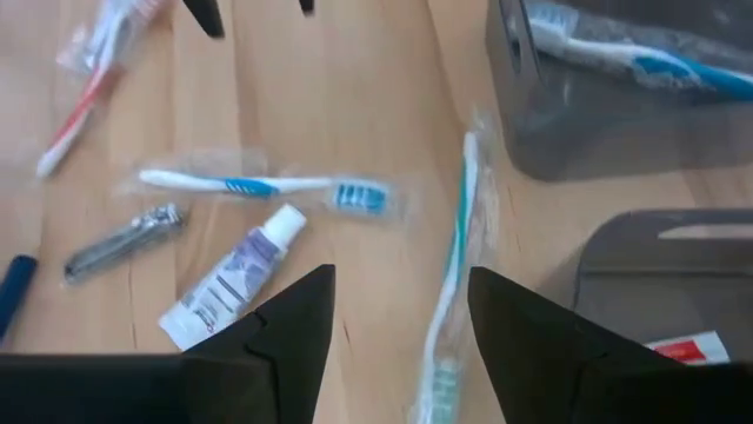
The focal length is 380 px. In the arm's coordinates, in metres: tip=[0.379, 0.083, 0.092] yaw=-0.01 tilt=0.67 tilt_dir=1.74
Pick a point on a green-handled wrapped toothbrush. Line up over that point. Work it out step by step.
Green-handled wrapped toothbrush: pixel (452, 283)
Where the gripper would land: (419, 305)
Gap right in the image ≈ 0.018 m
Gap up in the image ≈ 0.011 m
Image right, in the arm's axes = (cos(yaw), sin(yaw)) = (cos(-0.01), sin(-0.01)) = (1.000, -0.010)
Image up, in the arm's axes = (-sin(yaw), cos(yaw)) = (0.010, 1.000)
Move = gap right · image right + gap up · image up = 0.018 · (1.000, -0.010) + 0.011 · (0.010, 1.000) = (0.018, 0.011) m
New position = tip + move = (0.379, 0.083) + (0.018, 0.011) = (0.397, 0.094) m
Length of the move = √(0.018² + 0.011²) = 0.021 m
Lined up before the move (within 0.02 m)? 0.021 ≥ 0.02, so no
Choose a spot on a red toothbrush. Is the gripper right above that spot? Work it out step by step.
Red toothbrush: pixel (88, 88)
Where the gripper would land: (419, 305)
Gap right in the image ≈ -0.227 m
Gap up in the image ≈ 0.149 m
Image right, in the arm's axes = (cos(yaw), sin(yaw)) = (cos(-0.01), sin(-0.01)) = (1.000, -0.010)
Image up, in the arm's axes = (-sin(yaw), cos(yaw)) = (0.010, 1.000)
Move = gap right · image right + gap up · image up = -0.227 · (1.000, -0.010) + 0.149 · (0.010, 1.000) = (-0.226, 0.151) m
New position = tip + move = (0.379, 0.083) + (-0.226, 0.151) = (0.153, 0.234) m
Length of the move = √((-0.226)² + 0.151²) = 0.272 m
Lined up (within 0.02 m)? 0.272 ≥ 0.02, so no
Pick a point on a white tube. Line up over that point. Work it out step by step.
White tube: pixel (230, 283)
Where the gripper would land: (419, 305)
Gap right in the image ≈ -0.101 m
Gap up in the image ≈ 0.011 m
Image right, in the arm's axes = (cos(yaw), sin(yaw)) = (cos(-0.01), sin(-0.01)) = (1.000, -0.010)
Image up, in the arm's axes = (-sin(yaw), cos(yaw)) = (0.010, 1.000)
Move = gap right · image right + gap up · image up = -0.101 · (1.000, -0.010) + 0.011 · (0.010, 1.000) = (-0.101, 0.012) m
New position = tip + move = (0.379, 0.083) + (-0.101, 0.012) = (0.278, 0.095) m
Length of the move = √((-0.101)² + 0.012²) = 0.102 m
Lined up before the move (within 0.02 m)? 0.102 ≥ 0.02, so no
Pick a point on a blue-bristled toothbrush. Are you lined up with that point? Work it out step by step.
Blue-bristled toothbrush: pixel (259, 186)
Where the gripper would land: (419, 305)
Gap right in the image ≈ -0.092 m
Gap up in the image ≈ 0.068 m
Image right, in the arm's axes = (cos(yaw), sin(yaw)) = (cos(-0.01), sin(-0.01)) = (1.000, -0.010)
Image up, in the arm's axes = (-sin(yaw), cos(yaw)) = (0.010, 1.000)
Move = gap right · image right + gap up · image up = -0.092 · (1.000, -0.010) + 0.068 · (0.010, 1.000) = (-0.091, 0.069) m
New position = tip + move = (0.379, 0.083) + (-0.091, 0.069) = (0.288, 0.152) m
Length of the move = √((-0.091)² + 0.069²) = 0.114 m
Lined up (within 0.02 m)? 0.114 ≥ 0.02, so no
